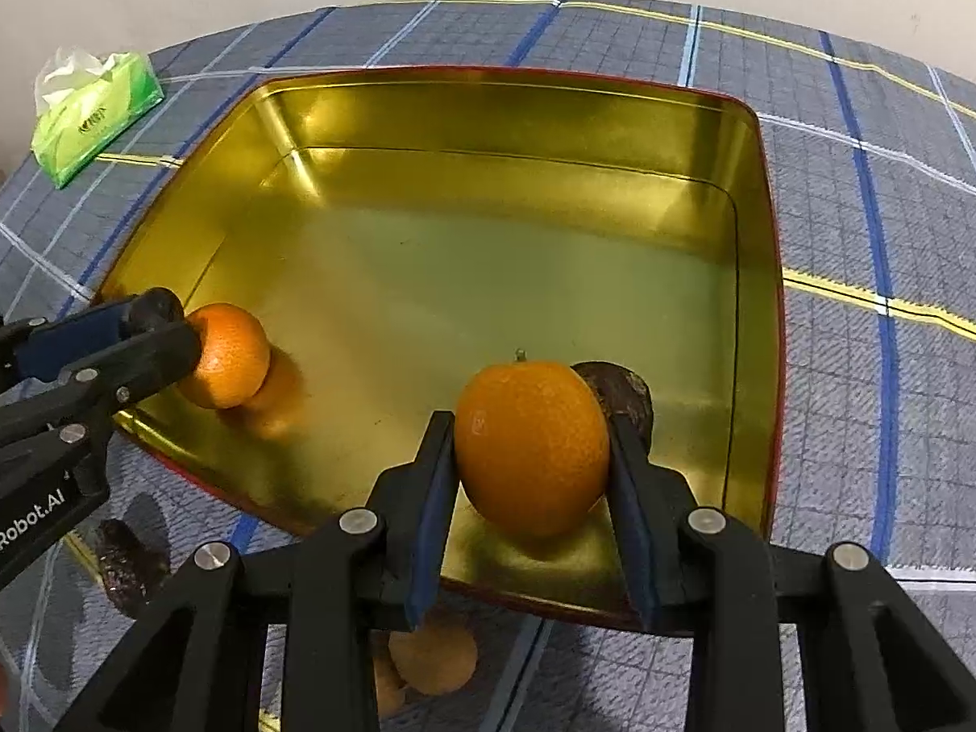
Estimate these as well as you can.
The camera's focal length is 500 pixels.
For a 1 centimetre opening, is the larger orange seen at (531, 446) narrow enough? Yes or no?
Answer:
no
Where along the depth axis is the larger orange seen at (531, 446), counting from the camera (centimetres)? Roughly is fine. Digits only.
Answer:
10
